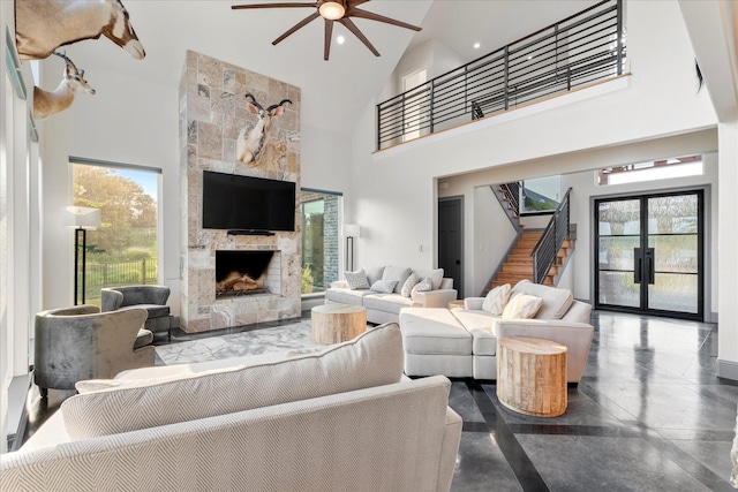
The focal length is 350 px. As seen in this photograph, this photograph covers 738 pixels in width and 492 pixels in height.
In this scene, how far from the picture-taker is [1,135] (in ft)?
5.26

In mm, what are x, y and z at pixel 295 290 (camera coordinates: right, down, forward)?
(-1299, 798, 6188)

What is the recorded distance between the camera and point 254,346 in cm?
435

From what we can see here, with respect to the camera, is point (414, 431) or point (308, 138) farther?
point (308, 138)

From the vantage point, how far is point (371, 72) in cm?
661

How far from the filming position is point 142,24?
460 cm

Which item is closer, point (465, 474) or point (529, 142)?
point (465, 474)

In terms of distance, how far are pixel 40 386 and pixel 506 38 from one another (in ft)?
30.6

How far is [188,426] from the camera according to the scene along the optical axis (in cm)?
89

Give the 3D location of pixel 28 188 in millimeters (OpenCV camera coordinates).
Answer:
(-3040, -514, 3111)

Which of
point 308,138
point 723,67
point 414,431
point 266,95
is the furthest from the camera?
point 308,138

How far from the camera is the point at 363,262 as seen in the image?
7566 mm

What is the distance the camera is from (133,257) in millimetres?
5113

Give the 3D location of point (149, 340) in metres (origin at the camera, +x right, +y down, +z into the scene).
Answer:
(-1.96, 0.84, 3.11)

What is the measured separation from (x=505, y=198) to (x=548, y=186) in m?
2.44

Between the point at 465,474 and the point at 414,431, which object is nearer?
the point at 414,431

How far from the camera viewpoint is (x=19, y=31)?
76.9 inches

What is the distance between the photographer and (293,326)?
5.45m

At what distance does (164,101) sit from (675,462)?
686 cm

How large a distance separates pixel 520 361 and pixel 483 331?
634 millimetres

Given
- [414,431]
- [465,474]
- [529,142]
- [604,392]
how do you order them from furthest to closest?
[529,142], [604,392], [465,474], [414,431]

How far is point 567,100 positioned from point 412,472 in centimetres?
477

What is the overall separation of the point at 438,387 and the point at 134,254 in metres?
5.38
